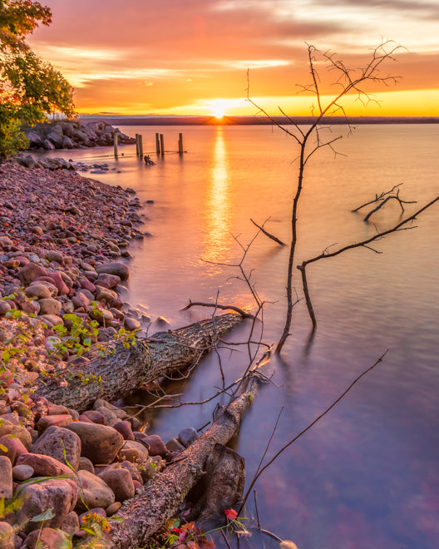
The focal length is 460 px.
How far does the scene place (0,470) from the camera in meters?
2.80

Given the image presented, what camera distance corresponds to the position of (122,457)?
4.00 meters

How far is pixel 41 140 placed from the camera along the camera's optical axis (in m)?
48.4

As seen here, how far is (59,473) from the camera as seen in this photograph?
3.10m

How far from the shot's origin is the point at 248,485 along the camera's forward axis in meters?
4.52

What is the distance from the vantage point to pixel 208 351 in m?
6.98

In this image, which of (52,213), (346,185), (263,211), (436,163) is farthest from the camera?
(436,163)

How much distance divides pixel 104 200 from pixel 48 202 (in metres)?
4.05

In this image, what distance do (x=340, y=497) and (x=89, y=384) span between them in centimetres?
278

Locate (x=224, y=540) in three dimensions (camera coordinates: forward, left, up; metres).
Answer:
(3.76, -0.04, -2.18)

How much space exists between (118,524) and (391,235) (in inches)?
554

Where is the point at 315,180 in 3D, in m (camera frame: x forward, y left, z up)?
(29.72, -6.21, 6.05)

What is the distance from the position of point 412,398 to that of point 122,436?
13.2ft

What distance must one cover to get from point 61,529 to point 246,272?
9.14m

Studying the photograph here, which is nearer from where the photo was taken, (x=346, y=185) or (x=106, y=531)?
(x=106, y=531)

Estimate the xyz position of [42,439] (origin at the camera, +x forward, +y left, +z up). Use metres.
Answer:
(3.45, 1.33, -1.24)

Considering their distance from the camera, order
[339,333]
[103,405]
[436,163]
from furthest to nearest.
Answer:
[436,163]
[339,333]
[103,405]

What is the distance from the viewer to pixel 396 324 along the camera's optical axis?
8.41 meters

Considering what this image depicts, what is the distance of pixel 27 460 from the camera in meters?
3.07

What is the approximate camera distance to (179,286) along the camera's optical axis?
408 inches

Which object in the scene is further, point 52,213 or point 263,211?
point 263,211

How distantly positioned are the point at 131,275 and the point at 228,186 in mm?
18348

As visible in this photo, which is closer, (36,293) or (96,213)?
(36,293)
